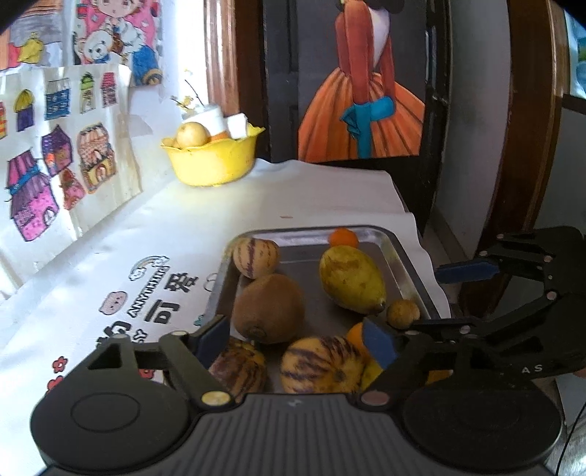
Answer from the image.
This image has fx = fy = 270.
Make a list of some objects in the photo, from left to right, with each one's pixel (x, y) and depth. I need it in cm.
yellow round fruit: [191, 134]; 39.7 cm
yellow plastic basin: [220, 161]; 45.1 cm
white cup: [237, 124]; 50.8 cm
striped pepino melon: [241, 368]; 14.6 cm
striped pepino melon: [255, 258]; 25.5 cm
brown round fruit: [270, 309]; 19.4 cm
metal tray: [301, 250]; 31.8 cm
striped pepino melon: [325, 364]; 14.0 cm
orange fruit: [340, 236]; 29.7 cm
yellow round fruit: [348, 275]; 21.3 cm
orange fruit: [353, 336]; 18.3 cm
small brown round fruit: [401, 313]; 20.4 cm

